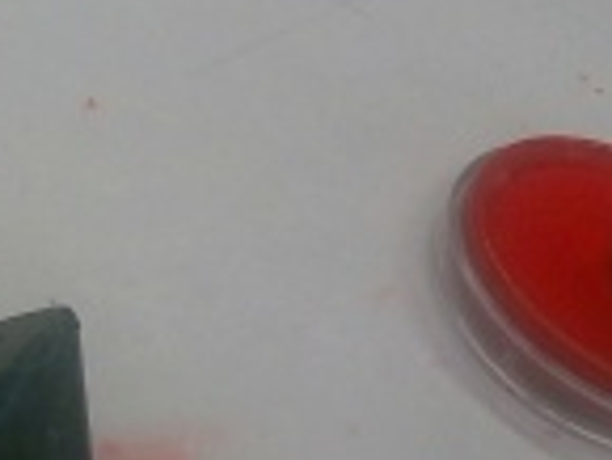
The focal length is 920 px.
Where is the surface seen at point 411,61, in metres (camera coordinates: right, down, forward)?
(0.028, -0.044, 0.246)

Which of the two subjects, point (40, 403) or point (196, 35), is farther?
point (196, 35)

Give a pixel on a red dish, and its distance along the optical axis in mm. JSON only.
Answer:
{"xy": [567, 242], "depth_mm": 183}

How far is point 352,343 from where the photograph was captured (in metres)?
0.17

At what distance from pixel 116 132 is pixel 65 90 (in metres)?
0.01

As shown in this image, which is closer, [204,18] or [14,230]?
[14,230]

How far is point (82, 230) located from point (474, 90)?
4.67 inches

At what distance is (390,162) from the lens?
0.694ft

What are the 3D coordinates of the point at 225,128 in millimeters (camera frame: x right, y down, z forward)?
(-17, -21, 204)

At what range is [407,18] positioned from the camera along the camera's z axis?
261 mm

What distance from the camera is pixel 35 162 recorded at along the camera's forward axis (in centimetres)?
18.1

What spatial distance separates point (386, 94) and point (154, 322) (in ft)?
0.32

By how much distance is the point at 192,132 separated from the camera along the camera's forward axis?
0.656ft

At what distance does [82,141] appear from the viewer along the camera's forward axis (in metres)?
0.19

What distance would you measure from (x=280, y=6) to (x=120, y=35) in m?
0.05

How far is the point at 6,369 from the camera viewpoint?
82 mm

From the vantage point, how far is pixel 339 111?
220 millimetres

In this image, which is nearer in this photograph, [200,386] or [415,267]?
[200,386]
